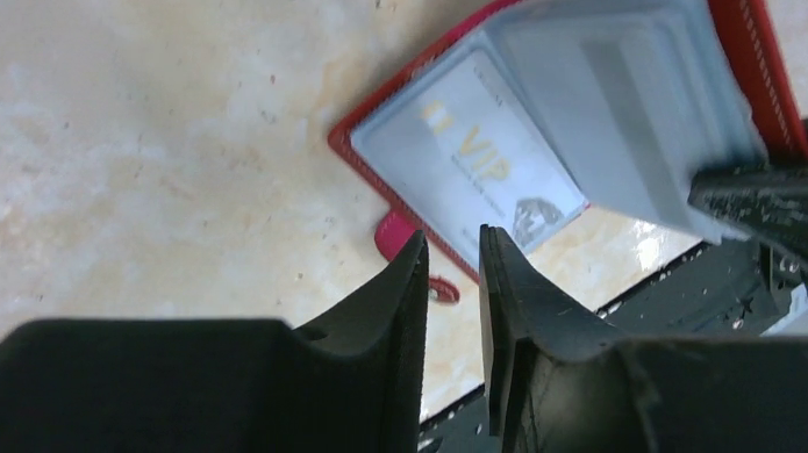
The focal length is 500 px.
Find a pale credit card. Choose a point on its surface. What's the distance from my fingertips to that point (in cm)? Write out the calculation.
Where the fingertips would meet: pixel (460, 239), depth ≈ 14.9 cm
Pale credit card: pixel (450, 142), depth ≈ 19.3 cm
Forward = object depth - fingertip depth = 19.3 - 14.9 = 4.4 cm
Right of the fingertips ≈ -0.4 cm
Down from the fingertips ≈ -3.2 cm
Total distance = √(forward² + right² + down²) = √(4.4² + (-0.4)² + (-3.2)²) = 5.5 cm
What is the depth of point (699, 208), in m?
0.156
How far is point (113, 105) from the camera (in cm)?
15.0
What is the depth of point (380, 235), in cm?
20.6
